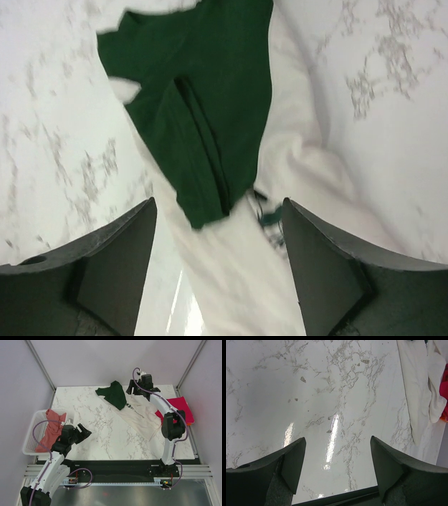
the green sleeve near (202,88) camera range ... 33.6 centimeters
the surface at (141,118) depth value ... 35.3 centimeters
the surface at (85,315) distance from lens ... 7.3 centimeters
